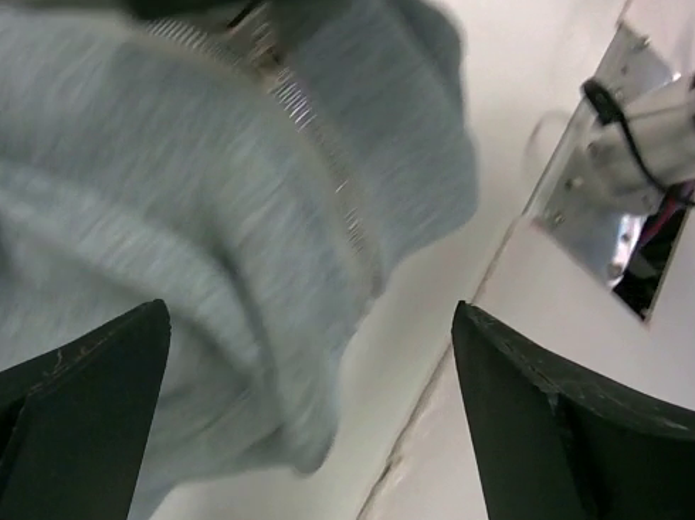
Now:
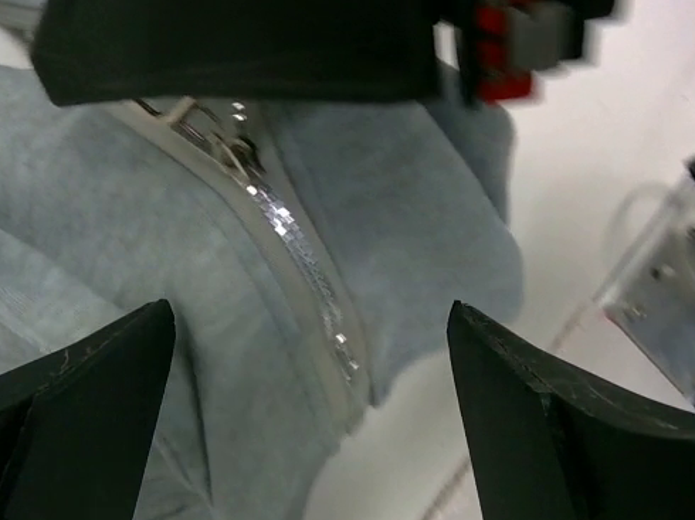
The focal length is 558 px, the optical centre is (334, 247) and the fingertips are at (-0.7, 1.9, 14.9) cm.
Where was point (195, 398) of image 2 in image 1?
[238, 289]
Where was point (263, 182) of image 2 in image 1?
[288, 83]
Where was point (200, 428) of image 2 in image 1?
[249, 311]
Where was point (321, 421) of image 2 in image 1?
[343, 302]
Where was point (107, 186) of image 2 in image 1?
[137, 108]
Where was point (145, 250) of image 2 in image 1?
[175, 165]
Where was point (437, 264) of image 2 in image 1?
[416, 162]
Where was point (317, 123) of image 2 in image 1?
[324, 33]
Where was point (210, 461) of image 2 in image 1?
[270, 334]
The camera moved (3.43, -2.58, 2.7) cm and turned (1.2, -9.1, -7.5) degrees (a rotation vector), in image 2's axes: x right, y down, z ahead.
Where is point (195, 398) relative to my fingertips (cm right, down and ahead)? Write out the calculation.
In image 1: (238, 289)
Lens distortion: small
Corrected for the turn = (238, 289) rotated by (-1.2, 9.1, 7.5) degrees = (322, 293)
Shift in x = 322 − 195 = 127 px
Pixels from centre = 322 − 334 = -12 px
Depth = (focal length × move right − pixels from centre × move ahead) / shift = (558 × 3.43 − (-12) × 2.7) / 127 = (1913.94 − (-32.4)) / 127 = 1946.34 / 127 = 15.3 cm
Right of the camera = (x − centre x) × depth / focal length = (195 − 334) × 15.3 / 558 = -3.8 cm
Down from the camera = (y − centre y) × depth / focal length = (398 − 247) × 15.3 / 558 = 4.1 cm
From the fingertips = (right, down, depth) − fingertips = (-3.8, 4.1, 15.3) − (-0.7, 1.9, 14.9) = (-3.1, 2.2, 0.4) cm
Is that point where the fingertips would close? maybe
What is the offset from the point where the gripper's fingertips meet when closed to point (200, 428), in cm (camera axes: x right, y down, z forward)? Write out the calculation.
In image 1: (249, 311)
Lens distortion: small
Corrected for the turn = (249, 311) rotated by (-1.2, 9.1, 7.5) degrees = (330, 316)
Shift in x = 330 − 200 = 130 px
Pixels from centre = 330 − 334 = -4 px
Depth = (focal length × move right − pixels from centre × move ahead) / shift = (558 × 3.43 − (-4) × 2.7) / 130 = (1913.94 − (-10.8)) / 130 = 1924.74 / 130 = 14.8 cm
Right of the camera = (x − centre x) × depth / focal length = (200 − 334) × 14.8 / 558 = -3.6 cm
Down from the camera = (y − centre y) × depth / focal length = (428 − 247) × 14.8 / 558 = 4.8 cm
From the fingertips = (right, down, depth) − fingertips = (-3.6, 4.8, 14.8) − (-0.7, 1.9, 14.9) = (-2.9, 2.9, -0.1) cm
Is that point where the fingertips would close? no
